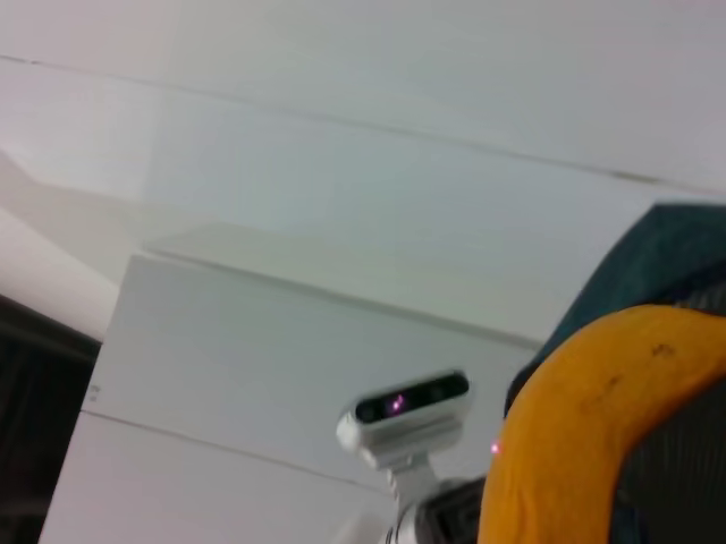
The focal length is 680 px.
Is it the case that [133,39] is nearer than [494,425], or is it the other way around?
[133,39]

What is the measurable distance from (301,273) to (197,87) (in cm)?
60.8

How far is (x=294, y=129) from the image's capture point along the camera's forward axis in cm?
69.4

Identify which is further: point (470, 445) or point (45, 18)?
point (470, 445)

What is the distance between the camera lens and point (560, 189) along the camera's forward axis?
0.676 meters

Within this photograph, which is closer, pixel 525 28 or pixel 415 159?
pixel 525 28

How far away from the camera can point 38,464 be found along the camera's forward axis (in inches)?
144.16

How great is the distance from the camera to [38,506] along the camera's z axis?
11.934ft

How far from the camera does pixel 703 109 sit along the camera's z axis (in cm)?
50.7

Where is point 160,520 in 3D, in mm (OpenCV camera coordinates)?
(-410, 482, 1356)

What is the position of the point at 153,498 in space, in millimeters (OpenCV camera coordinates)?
(-426, 441, 1364)

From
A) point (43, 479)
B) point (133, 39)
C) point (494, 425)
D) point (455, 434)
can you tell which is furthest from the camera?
point (43, 479)

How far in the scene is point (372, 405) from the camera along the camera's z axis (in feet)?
1.317

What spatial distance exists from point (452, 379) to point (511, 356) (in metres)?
0.954

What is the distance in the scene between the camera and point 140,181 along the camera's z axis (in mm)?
957

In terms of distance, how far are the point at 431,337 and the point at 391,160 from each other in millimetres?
712

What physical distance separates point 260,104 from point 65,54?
19.0 cm

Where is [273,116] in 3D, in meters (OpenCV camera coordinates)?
(-0.095, -0.156, 0.675)

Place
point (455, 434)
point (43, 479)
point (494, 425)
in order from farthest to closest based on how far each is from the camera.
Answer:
point (43, 479) > point (494, 425) > point (455, 434)

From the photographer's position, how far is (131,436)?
1385 mm

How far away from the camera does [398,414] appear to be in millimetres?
399

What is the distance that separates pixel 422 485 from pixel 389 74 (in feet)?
1.064

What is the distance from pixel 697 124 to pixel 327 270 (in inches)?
28.41
